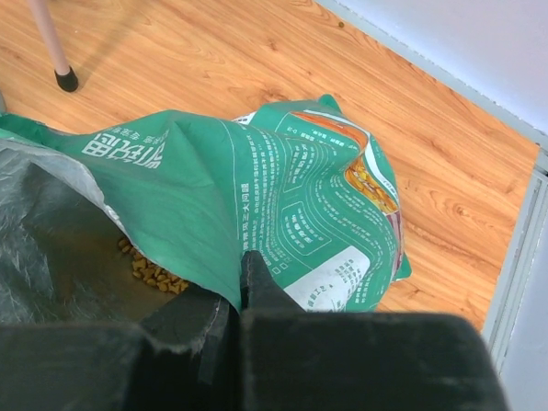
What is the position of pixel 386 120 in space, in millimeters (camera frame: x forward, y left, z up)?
(513, -144, 109)

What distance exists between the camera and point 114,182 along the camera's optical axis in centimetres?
10.6

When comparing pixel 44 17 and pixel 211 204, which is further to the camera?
pixel 44 17

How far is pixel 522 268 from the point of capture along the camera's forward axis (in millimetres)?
567

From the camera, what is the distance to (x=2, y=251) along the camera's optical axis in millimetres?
146

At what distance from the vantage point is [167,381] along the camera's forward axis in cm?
4.7

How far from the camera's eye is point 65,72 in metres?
0.388

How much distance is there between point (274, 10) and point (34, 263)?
0.446 meters

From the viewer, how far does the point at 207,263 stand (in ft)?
0.323

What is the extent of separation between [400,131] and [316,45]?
15.3 cm

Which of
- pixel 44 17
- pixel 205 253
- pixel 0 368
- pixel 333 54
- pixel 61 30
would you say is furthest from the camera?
pixel 333 54

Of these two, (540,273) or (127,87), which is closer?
(127,87)

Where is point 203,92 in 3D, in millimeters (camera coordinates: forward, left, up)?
(453, 82, 131)

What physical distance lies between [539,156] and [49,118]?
2.141ft

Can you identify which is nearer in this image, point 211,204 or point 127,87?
point 211,204

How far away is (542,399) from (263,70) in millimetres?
524

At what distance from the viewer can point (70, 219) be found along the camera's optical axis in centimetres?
15.4

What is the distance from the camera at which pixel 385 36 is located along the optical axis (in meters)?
0.548

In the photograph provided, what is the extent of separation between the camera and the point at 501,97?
573 millimetres

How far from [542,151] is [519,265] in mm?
178

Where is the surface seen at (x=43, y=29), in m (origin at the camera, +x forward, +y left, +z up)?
(0.338, 0.204, 0.155)

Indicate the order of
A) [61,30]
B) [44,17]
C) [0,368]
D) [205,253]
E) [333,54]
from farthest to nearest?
[333,54] → [61,30] → [44,17] → [205,253] → [0,368]

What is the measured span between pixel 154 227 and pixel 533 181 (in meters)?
0.635
